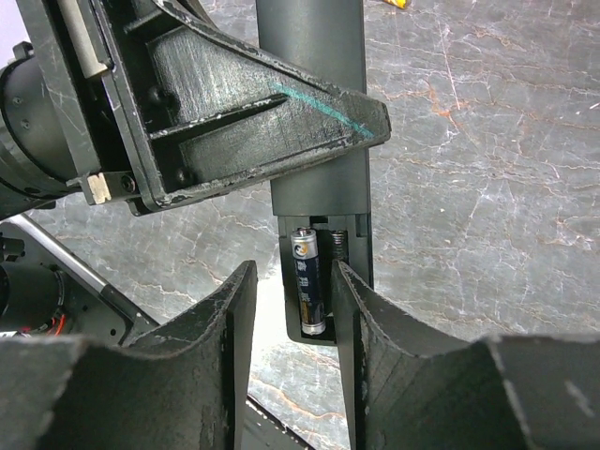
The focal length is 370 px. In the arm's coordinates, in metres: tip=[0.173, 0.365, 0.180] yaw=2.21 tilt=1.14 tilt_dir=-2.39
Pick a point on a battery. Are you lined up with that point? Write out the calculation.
Battery: at (305, 250)
Where the gripper would land if it went straight down: (292, 270)
Offset right in the picture ≈ 0.008 m
Offset up in the picture ≈ 0.005 m
Picture right, in the arm's axes = (cos(yaw), sin(yaw)) = (cos(2.21), sin(2.21)) = (-0.597, 0.803)
Picture up, in the arm's axes = (-sin(yaw), cos(yaw)) = (-0.803, -0.597)
Move = offset right · picture right + offset up · picture up = 0.008 · (-0.597, 0.803) + 0.005 · (-0.803, -0.597) = (-0.009, 0.003) m
Goal = tip + move = (0.173, 0.365) + (-0.009, 0.003) = (0.164, 0.368) m
Length of the move = √((-0.009)² + 0.003²) = 0.009 m
Lined up (within 0.02 m)? 0.009 < 0.02, so yes
